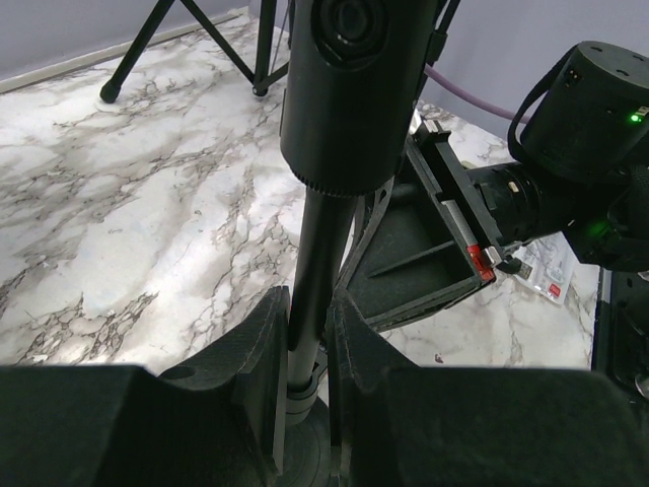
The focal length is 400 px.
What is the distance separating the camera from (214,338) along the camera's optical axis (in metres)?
0.326

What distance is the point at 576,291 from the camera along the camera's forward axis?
0.461 metres

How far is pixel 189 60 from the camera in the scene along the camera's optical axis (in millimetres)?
599

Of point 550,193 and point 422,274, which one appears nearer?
point 422,274

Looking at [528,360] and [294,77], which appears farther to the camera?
[528,360]

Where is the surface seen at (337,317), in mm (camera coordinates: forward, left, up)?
(110, -3, -19)

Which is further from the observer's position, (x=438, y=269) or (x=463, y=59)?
(x=463, y=59)

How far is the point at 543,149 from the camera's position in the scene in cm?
23.2

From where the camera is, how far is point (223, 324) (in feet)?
1.104

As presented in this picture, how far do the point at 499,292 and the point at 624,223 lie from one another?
19.2 cm

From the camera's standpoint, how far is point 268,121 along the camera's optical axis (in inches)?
21.31

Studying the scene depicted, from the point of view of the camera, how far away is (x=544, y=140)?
0.756 ft

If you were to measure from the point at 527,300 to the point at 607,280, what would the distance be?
0.137 metres

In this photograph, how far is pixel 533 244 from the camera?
0.493 m

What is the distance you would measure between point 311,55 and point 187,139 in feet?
1.513

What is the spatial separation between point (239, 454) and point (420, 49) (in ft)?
0.232

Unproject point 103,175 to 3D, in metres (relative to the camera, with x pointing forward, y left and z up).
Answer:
(0.413, 0.235, 0.077)

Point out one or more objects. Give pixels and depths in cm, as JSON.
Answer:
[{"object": "tripod legs", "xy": [139, 46], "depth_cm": 45.7}]
